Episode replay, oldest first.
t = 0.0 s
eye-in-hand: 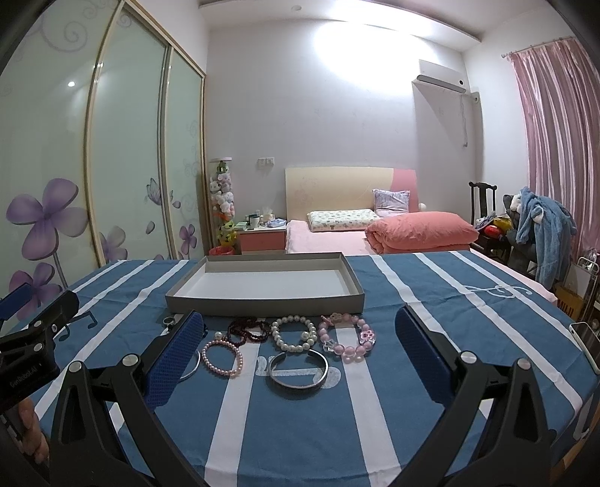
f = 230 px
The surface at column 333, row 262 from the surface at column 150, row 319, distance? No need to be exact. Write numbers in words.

Sixteen inches

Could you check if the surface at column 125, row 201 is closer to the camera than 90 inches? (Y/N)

Y

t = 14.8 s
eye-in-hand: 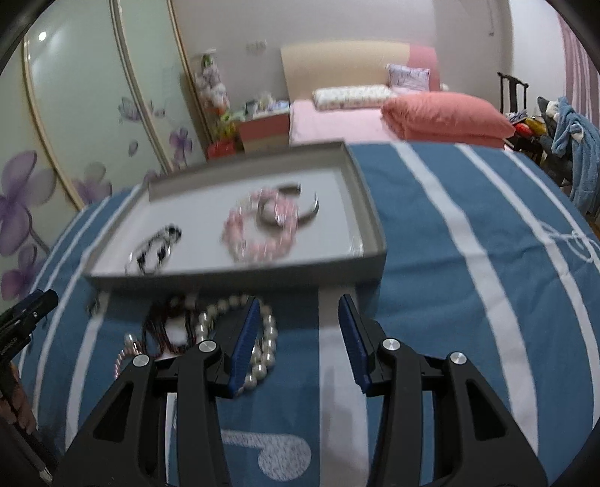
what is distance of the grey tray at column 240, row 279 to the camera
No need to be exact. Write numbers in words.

Six inches

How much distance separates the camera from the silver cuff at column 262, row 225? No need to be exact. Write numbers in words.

Nine inches

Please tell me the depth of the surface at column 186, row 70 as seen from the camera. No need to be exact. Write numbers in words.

Fifty-nine inches

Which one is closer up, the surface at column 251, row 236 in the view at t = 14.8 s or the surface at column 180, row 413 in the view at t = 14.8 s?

The surface at column 180, row 413 in the view at t = 14.8 s

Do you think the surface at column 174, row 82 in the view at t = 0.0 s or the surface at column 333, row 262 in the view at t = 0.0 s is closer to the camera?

The surface at column 333, row 262 in the view at t = 0.0 s

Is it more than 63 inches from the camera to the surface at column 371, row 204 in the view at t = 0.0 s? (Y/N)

Y

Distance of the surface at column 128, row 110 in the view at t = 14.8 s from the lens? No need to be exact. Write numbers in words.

Thirty-eight inches

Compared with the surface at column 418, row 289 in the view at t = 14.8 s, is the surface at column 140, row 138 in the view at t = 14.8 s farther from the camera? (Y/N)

Y

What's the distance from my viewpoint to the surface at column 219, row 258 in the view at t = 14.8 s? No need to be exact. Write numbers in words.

Eight inches

